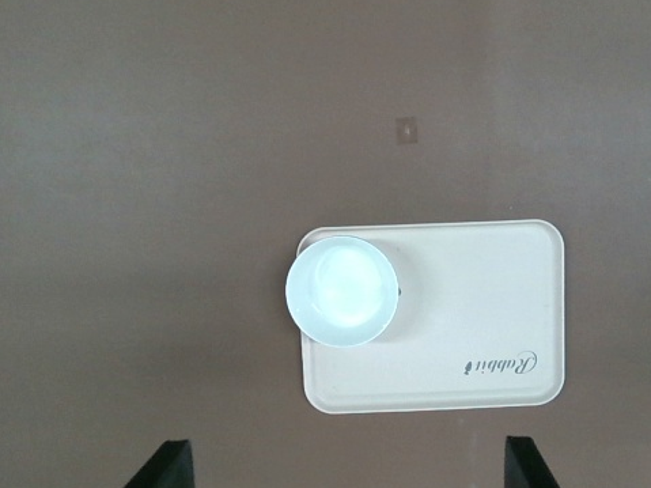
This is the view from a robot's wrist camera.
Input: How far should the end effector advance along its axis to be level with the white bowl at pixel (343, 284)?
(A) 0.785 metres
(B) 0.430 metres
(C) 0.236 metres
(D) 1.431 metres
Output: B
Input: Side offset from my fingertips to the white bowl?
(A) left by 0.037 metres
(B) right by 0.037 metres
Output: A
